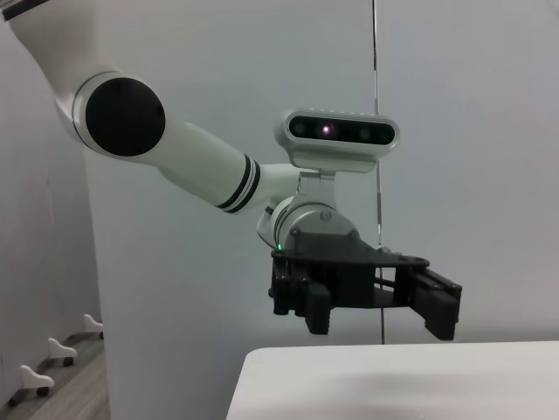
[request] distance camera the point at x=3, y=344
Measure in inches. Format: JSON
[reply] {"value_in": 87.7}
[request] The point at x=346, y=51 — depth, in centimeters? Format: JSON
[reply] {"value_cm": 70.7}
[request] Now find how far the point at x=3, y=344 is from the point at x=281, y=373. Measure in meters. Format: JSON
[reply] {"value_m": 2.022}
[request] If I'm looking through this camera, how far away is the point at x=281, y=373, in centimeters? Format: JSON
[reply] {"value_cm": 61.9}
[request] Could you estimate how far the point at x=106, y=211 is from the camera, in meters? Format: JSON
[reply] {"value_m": 0.748}
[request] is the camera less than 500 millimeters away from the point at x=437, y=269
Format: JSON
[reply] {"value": false}
